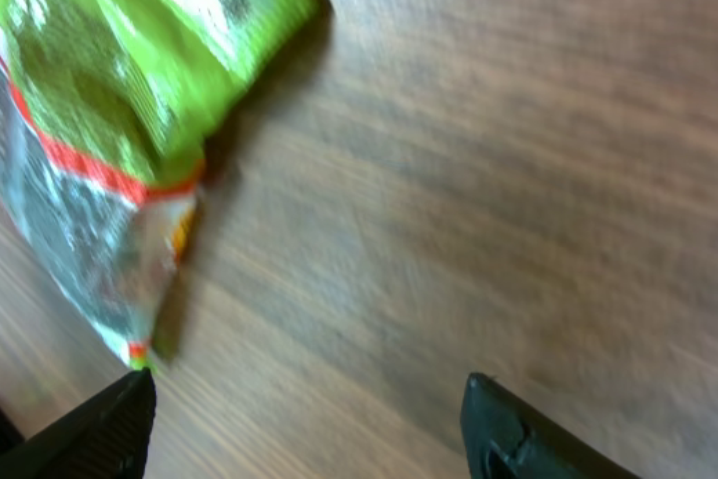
<question>Is the robot's tool lined up with the snack bag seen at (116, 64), allowing 4.2 centimeters of error? (Y/N)</question>
<answer>N</answer>
<question>how far do I still have to push forward to be even with the snack bag</question>
<answer>5.3 centimeters</answer>
